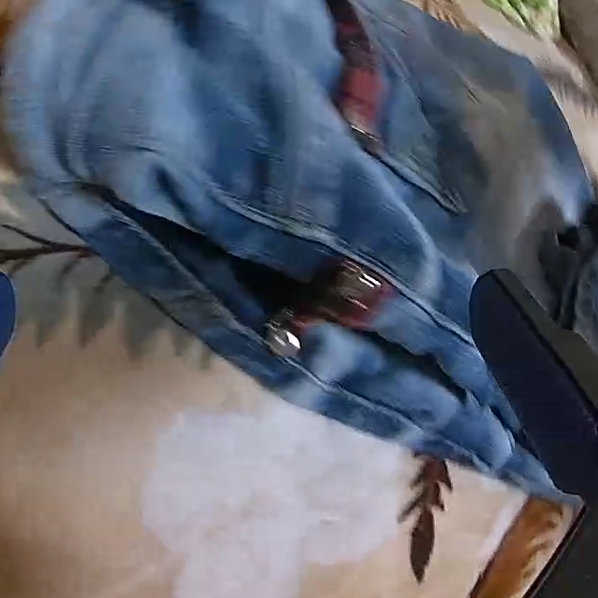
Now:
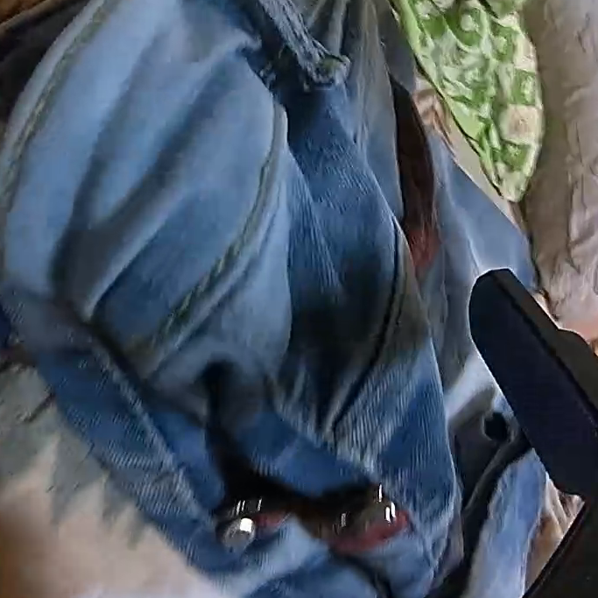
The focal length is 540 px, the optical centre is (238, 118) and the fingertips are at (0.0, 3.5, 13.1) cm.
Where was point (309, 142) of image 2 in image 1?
[196, 35]
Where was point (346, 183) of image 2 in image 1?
[235, 49]
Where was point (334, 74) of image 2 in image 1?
out of view
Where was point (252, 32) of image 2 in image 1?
out of view
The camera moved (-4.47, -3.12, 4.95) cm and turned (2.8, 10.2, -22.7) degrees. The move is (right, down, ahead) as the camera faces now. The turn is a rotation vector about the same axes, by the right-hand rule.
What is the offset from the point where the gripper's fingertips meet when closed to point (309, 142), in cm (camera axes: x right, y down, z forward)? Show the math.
Match in image 1: (196, 35)
Lens distortion: small
Without the rotation = (196, 35) rotated by (-2.8, -10.2, 22.7) degrees = (131, 31)
Shift in x = 131 − 309 = -178 px
Pixels from centre = 131 − 238 = -107 px
Depth = (focal length × move right − pixels from centre × move ahead) / shift = (540 × (-4.47) − (-107) × 4.95) / (-178) = (-2413.8 − (-529.65)) / (-178) = -1884.15 / (-178) = 10.6 cm
Right of the camera = (x − centre x) × depth / focal length = (309 − 238) × 10.6 / 540 = 1.4 cm
Down from the camera = (y − centre y) × depth / focal length = (142 − 118) × 10.6 / 540 = 0.5 cm
Offset = (right, down, depth) − fingertips = (1.4, 0.5, 10.6) − (0.0, 3.5, 13.1) = (1.4, -3.0, -2.5) cm
Between the fingers? no
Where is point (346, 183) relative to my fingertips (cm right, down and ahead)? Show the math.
Match in image 1: (235, 49)
Lens distortion: small
Without the rotation = (235, 49) rotated by (-2.8, -10.2, 22.7) degrees = (163, 60)
Shift in x = 163 − 346 = -183 px
Pixels from centre = 163 − 238 = -75 px
Depth = (focal length × move right − pixels from centre × move ahead) / shift = (540 × (-4.47) − (-75) × 4.95) / (-183) = (-2413.8 − (-371.25)) / (-183) = -2042.55 / (-183) = 11.2 cm
Right of the camera = (x − centre x) × depth / focal length = (346 − 238) × 11.2 / 540 = 2.2 cm
Down from the camera = (y − centre y) × depth / focal length = (183 − 118) × 11.2 / 540 = 1.3 cm
Offset = (right, down, depth) − fingertips = (2.2, 1.3, 11.2) − (0.0, 3.5, 13.1) = (2.2, -2.2, -1.9) cm
Between the fingers? no
